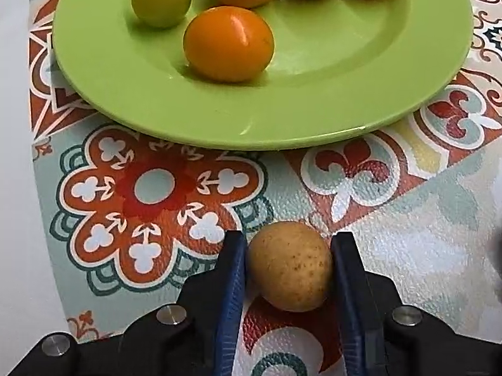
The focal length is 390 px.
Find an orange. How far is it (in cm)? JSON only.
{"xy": [227, 43], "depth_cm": 14.3}
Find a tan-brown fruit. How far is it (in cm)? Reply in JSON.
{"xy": [287, 255], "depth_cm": 10.5}
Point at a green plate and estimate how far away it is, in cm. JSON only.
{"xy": [354, 63], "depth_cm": 16.6}
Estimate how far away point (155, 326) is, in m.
0.07
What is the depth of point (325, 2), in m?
0.19
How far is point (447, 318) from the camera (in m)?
0.12
